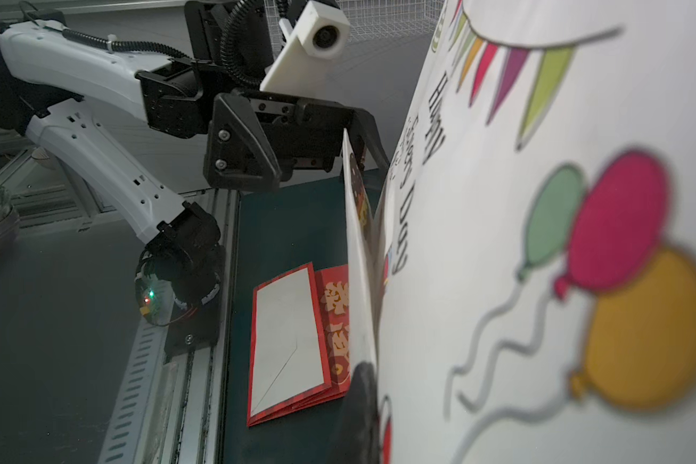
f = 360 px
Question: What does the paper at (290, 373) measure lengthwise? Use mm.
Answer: Somewhere around 192 millimeters.

